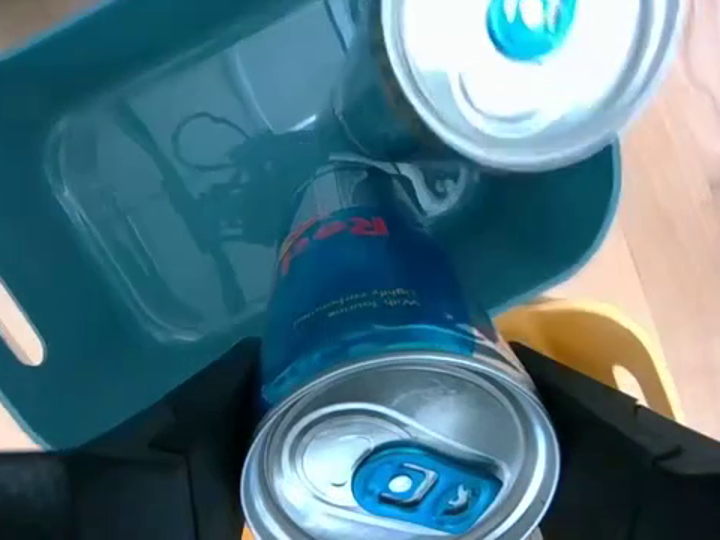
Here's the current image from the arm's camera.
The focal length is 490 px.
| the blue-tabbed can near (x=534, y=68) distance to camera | 9 cm. |
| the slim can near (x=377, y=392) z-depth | 7 cm. |
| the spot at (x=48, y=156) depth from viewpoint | 20 cm. |
